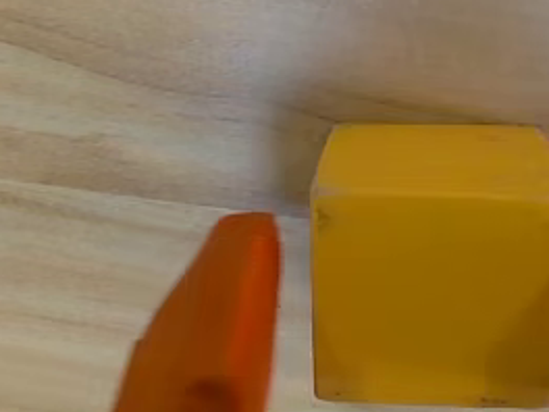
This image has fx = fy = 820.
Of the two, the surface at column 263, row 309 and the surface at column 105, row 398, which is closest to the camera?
The surface at column 263, row 309
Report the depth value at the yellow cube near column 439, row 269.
~12.5 centimeters
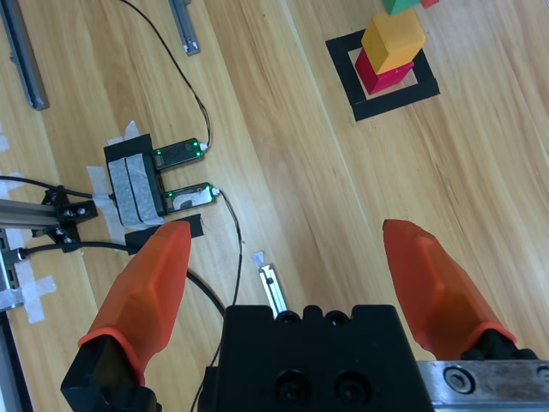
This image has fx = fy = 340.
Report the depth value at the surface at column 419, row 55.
~38.6 centimeters
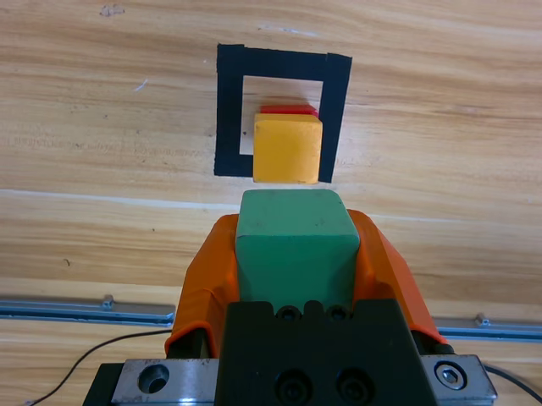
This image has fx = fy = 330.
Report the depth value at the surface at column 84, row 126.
~26.8 centimeters
